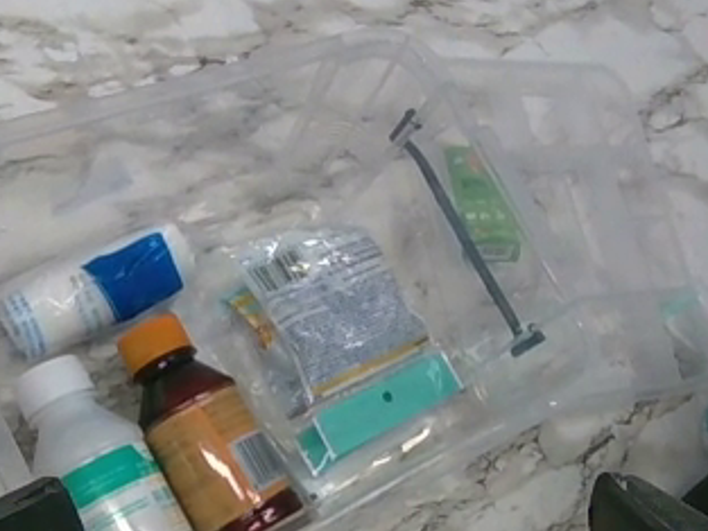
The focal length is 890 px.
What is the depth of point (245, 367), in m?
0.387
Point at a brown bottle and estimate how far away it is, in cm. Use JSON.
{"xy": [213, 453], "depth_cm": 34.9}
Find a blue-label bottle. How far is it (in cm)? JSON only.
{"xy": [96, 292], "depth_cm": 36.2}
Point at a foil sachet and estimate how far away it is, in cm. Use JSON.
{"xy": [329, 310], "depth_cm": 38.6}
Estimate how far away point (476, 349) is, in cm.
45.9
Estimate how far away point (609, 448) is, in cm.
48.0
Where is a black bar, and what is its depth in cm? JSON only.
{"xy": [489, 285], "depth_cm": 39.5}
